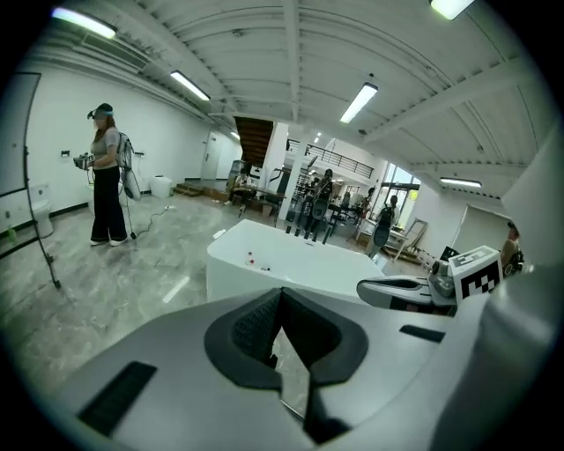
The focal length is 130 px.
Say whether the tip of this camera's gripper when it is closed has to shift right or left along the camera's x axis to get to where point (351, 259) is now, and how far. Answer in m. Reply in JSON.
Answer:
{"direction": "right", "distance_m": 0.762}

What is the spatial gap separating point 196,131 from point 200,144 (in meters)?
0.542

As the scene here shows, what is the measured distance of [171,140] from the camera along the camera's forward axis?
2906mm

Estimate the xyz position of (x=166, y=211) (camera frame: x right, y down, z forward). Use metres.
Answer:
(-2.329, -0.245, 2.243)

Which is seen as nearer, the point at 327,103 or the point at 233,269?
the point at 233,269

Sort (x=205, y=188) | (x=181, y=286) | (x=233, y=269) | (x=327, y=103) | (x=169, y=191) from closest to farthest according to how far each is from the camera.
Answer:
(x=233, y=269)
(x=181, y=286)
(x=327, y=103)
(x=169, y=191)
(x=205, y=188)

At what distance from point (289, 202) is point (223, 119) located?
12.862 ft

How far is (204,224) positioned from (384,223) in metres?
3.682

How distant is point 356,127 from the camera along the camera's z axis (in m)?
2.730

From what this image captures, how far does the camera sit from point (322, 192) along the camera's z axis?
2.843 meters

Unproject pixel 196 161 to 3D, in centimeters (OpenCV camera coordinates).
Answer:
(-324.0, -237.9, 433.6)

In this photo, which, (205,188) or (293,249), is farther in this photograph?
(205,188)

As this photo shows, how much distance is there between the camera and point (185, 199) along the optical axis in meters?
3.202

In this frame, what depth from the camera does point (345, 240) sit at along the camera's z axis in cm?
375.4

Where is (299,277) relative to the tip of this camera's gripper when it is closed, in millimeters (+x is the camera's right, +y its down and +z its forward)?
(192, 537, 1302)

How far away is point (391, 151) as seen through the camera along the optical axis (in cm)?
304.6

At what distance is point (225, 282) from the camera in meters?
0.803

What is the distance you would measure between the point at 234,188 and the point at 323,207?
96.97 inches

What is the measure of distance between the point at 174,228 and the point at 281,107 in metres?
3.742

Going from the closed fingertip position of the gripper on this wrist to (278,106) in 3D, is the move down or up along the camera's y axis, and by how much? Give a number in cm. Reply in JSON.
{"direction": "up", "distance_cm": 314.7}

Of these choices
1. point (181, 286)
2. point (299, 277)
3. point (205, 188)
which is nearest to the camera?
point (181, 286)

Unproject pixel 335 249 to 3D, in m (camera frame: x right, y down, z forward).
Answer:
(0.589, 0.282, 1.379)

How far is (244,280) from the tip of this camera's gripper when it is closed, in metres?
0.764

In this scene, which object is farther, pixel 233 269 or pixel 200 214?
pixel 200 214

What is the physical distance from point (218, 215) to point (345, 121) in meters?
3.357

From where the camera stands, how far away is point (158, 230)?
5.345ft

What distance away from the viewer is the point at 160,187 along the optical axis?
274.4cm
